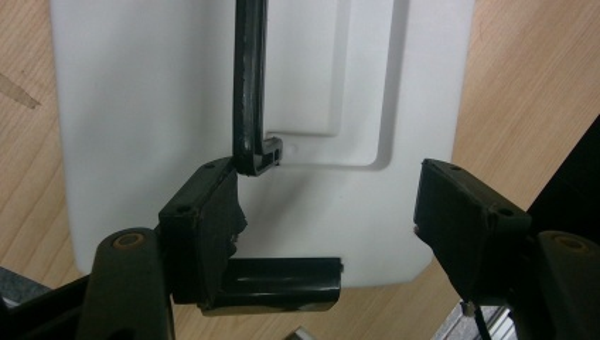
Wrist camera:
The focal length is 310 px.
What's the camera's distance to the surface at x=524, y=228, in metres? 0.067
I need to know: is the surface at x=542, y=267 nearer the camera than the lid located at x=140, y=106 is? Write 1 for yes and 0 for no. 1
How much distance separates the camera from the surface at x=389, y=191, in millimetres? 148
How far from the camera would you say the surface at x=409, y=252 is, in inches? 6.1
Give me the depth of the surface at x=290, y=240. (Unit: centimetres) 14.6
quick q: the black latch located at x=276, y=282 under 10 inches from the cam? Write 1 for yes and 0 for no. 1
